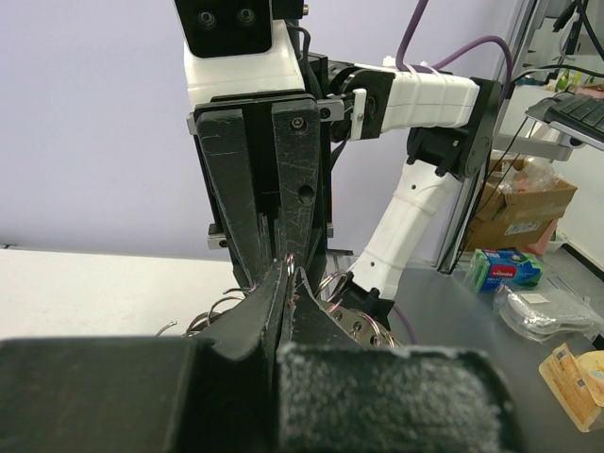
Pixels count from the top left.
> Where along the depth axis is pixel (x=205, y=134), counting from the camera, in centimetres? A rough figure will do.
17 centimetres.
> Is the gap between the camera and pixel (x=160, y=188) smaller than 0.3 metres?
No.
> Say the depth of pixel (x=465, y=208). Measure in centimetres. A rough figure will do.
77 centimetres.
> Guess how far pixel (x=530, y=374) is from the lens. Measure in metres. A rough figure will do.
0.61 metres.
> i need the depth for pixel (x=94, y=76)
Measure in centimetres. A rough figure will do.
66 centimetres.
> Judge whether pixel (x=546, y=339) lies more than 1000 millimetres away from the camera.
No.
